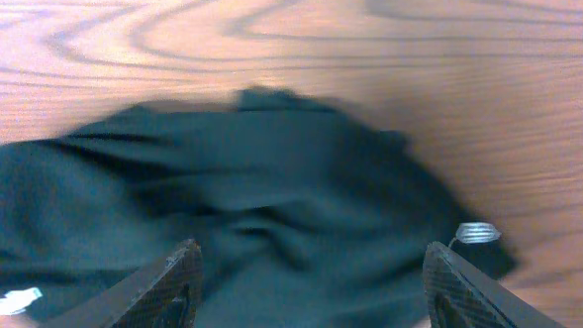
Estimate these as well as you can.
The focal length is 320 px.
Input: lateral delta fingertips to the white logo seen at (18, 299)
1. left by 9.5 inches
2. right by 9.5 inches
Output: 1
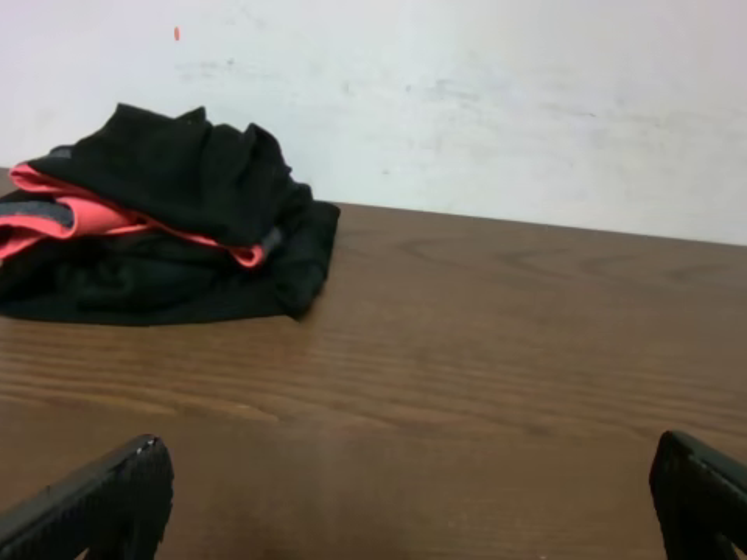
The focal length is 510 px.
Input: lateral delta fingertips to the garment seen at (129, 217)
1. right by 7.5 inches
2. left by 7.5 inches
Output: 2
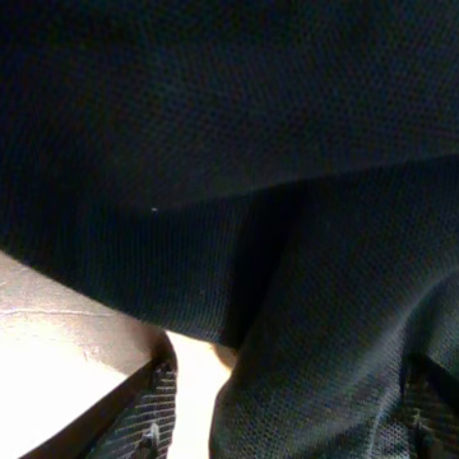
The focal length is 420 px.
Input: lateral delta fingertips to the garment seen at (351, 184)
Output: right by 0.5 inches
